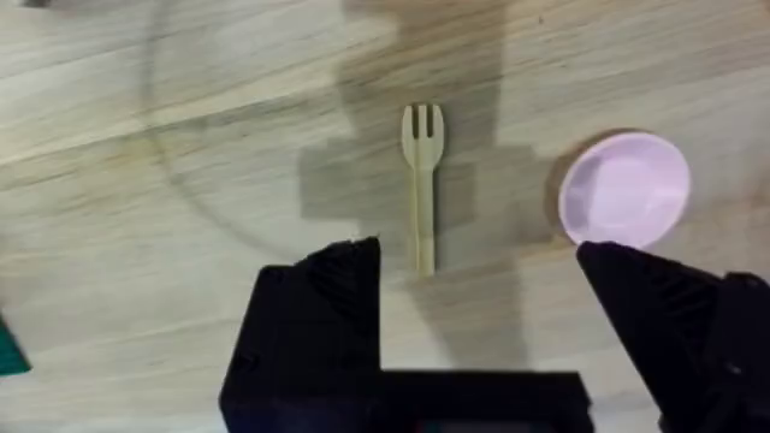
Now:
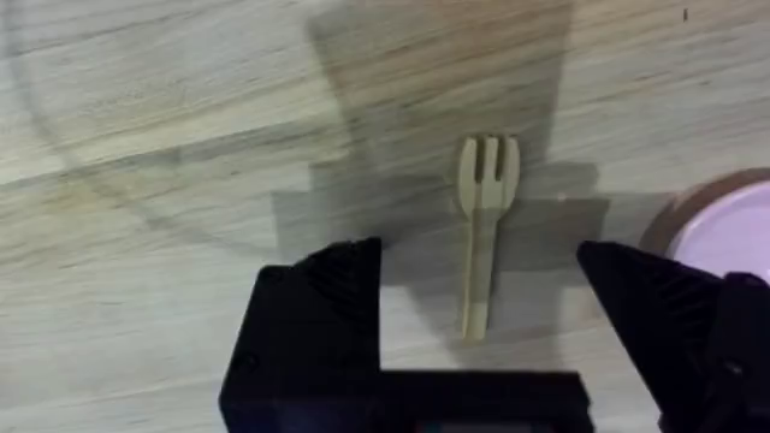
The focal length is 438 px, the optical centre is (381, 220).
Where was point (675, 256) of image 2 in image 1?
[564, 193]
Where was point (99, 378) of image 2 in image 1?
[127, 317]
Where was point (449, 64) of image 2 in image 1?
[389, 54]
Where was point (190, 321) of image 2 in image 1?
[205, 261]
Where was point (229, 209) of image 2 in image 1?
[239, 164]
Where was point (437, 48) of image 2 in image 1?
[380, 44]
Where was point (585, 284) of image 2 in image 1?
[507, 225]
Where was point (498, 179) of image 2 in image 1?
[430, 136]
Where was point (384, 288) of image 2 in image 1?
[354, 229]
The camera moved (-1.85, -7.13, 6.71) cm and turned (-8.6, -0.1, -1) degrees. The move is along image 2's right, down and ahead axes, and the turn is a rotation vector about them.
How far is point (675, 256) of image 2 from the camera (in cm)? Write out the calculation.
Same point in image 1: (564, 193)
Lens distortion: small
Corrected for the turn = (564, 193) rotated by (8.6, 0.1, 1) degrees = (570, 129)
Shift in y = 129 − 256 = -127 px
Pixels from centre = 129 − 220 = -91 px
Depth = (focal length × move down − pixels from centre × move ahead) / shift = (438 × (-7.13) − (-91) × 6.71) / (-127) = (-3122.94 − (-610.61)) / (-127) = -2512.33 / (-127) = 19.8 cm
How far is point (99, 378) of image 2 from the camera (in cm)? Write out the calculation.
Same point in image 1: (127, 317)
Lens distortion: small
Corrected for the turn = (127, 317) rotated by (8.6, 0.1, 1) degrees = (132, 245)
Shift in y = 245 − 378 = -133 px
Pixels from centre = 245 − 220 = 25 px
Depth = (focal length × move down − pixels from centre × move ahead) / shift = (438 × (-7.13) − 25 × 6.71) / (-133) = (-3122.94 − 167.75) / (-133) = -3290.69 / (-133) = 24.7 cm
